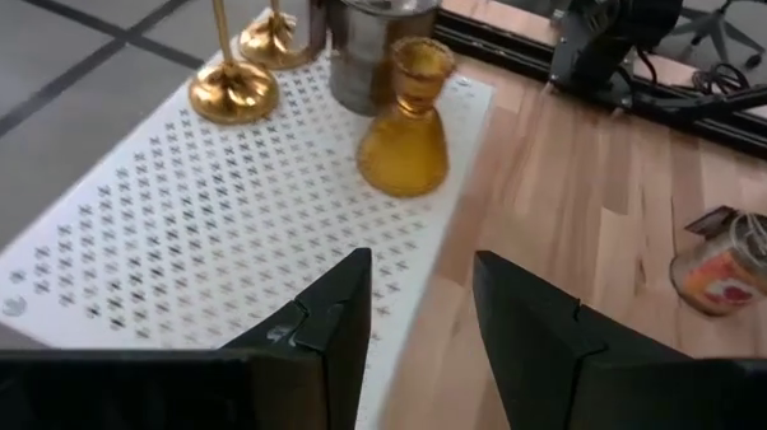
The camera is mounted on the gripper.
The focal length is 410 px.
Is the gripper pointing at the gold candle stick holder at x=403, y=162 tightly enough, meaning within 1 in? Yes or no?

yes

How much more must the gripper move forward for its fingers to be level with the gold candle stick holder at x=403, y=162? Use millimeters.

175 mm

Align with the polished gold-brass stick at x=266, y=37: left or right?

left

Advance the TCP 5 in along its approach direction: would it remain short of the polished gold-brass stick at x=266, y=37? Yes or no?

yes

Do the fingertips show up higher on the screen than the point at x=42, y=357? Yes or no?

yes

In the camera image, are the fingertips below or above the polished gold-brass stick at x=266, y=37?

below

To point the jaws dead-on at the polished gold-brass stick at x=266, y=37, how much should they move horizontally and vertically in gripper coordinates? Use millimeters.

115 mm to the left / 70 mm up

